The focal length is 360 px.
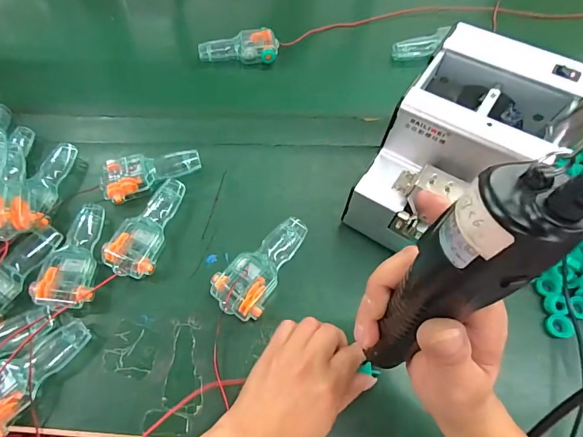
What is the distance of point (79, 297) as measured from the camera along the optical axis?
345 millimetres

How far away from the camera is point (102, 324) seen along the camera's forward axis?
1.170 feet

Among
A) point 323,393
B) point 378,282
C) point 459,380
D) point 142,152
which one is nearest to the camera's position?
point 459,380

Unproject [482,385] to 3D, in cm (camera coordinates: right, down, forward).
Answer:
(10.6, 9.4, 21.4)

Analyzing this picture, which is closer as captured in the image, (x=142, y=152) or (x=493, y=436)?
(x=493, y=436)

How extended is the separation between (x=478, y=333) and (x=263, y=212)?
0.272m

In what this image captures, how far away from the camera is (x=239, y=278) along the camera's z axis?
0.368 meters

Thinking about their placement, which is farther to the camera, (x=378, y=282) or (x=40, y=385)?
(x=40, y=385)

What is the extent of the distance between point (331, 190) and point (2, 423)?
41.2 centimetres

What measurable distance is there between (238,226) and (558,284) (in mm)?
339

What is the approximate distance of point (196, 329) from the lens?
0.361 meters

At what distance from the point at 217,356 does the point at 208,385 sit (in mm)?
28

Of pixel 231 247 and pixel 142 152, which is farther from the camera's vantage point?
pixel 142 152

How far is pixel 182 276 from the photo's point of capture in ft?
1.273

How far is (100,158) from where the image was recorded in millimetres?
454

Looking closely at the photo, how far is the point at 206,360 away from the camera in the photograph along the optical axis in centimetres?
34.8

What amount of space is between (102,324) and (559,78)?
0.490m

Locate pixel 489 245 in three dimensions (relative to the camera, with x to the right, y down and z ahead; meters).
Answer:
(0.070, 0.010, 0.139)

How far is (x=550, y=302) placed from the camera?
391mm

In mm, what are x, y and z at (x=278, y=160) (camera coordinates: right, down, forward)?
(-21, -76, 473)

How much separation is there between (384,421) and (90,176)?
0.441 metres

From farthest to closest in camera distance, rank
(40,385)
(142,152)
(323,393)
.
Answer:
1. (142,152)
2. (40,385)
3. (323,393)

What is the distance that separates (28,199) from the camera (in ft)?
1.224
